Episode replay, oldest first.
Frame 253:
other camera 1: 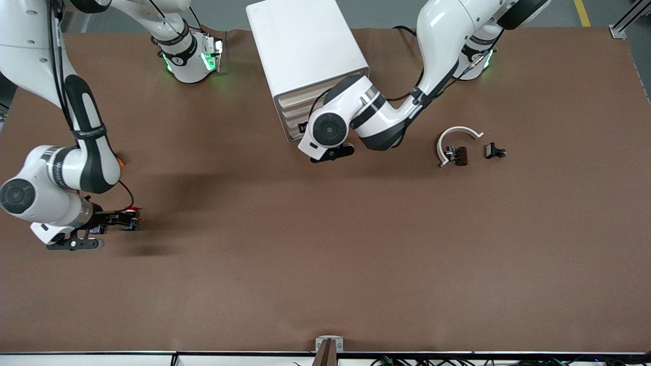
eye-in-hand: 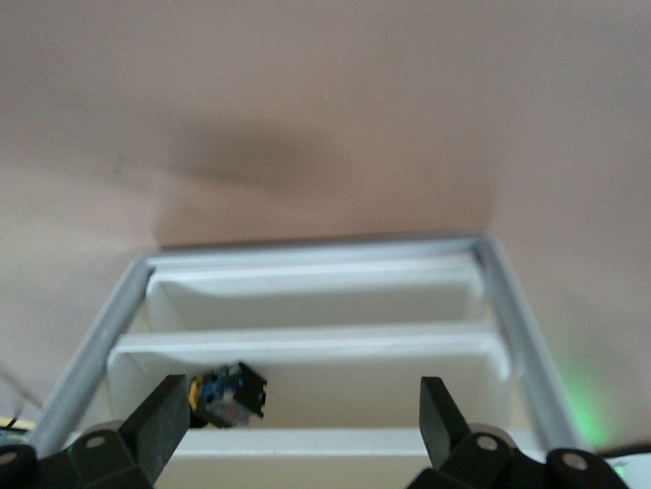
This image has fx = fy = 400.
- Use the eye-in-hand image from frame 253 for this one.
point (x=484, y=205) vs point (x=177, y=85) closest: point (x=177, y=85)
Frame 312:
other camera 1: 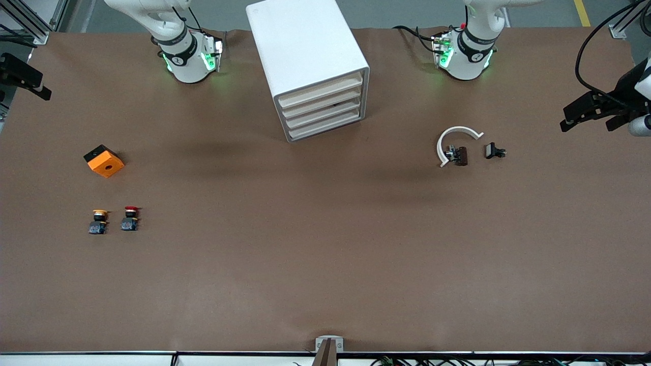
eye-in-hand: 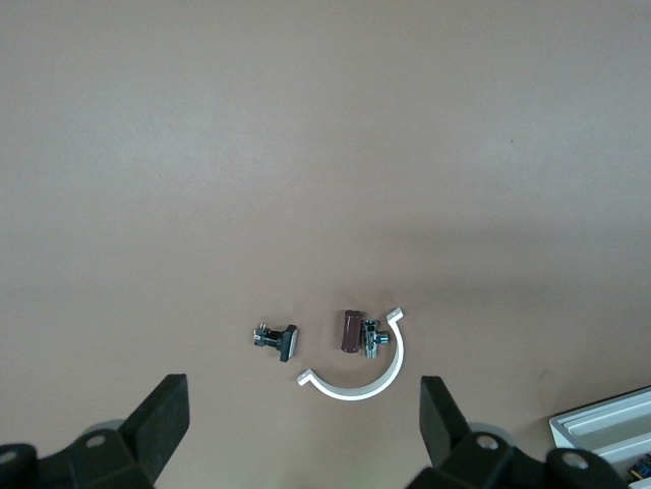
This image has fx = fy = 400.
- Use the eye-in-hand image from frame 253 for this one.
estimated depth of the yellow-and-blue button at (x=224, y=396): 10.4 inches
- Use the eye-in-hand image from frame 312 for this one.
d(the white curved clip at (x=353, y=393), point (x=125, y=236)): 17.1 inches
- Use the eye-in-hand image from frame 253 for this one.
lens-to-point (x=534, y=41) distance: 8.3 inches
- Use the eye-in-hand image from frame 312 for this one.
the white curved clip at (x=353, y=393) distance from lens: 25.0 inches
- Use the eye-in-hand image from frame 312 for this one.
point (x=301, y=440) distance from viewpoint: 26.0 inches
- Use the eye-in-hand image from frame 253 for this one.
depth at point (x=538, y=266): 12.5 inches
